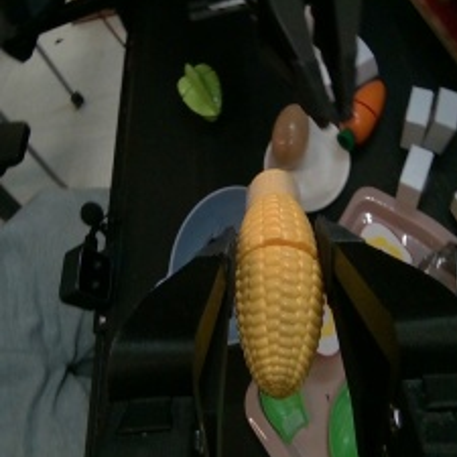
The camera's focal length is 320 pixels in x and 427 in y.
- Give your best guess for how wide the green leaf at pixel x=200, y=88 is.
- Approximately 58 millimetres
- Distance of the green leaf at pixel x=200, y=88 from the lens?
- Approximately 436 millimetres
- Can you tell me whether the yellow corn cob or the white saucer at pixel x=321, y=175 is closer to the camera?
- The yellow corn cob
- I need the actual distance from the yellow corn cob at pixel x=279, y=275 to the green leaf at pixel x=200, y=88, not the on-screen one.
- Approximately 359 millimetres
